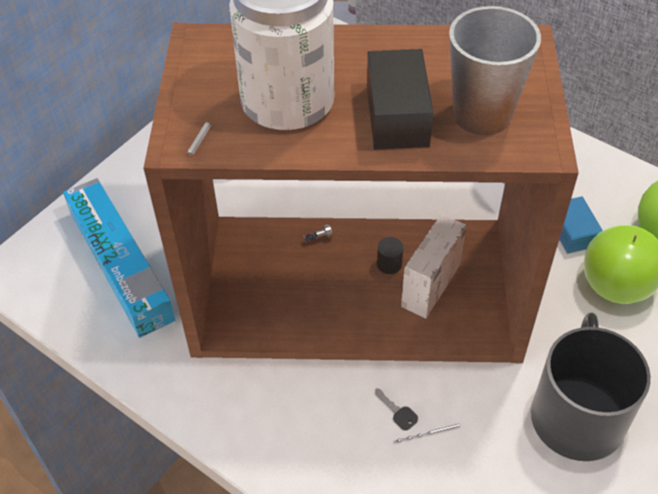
[INFO] the block at pixel (579, 226) depth estimate: 40 inches
[INFO] the point at (142, 312) depth estimate: 37 inches
[INFO] the cap at pixel (390, 255) depth estimate: 38 inches
[INFO] the box at pixel (433, 266) depth estimate: 36 inches
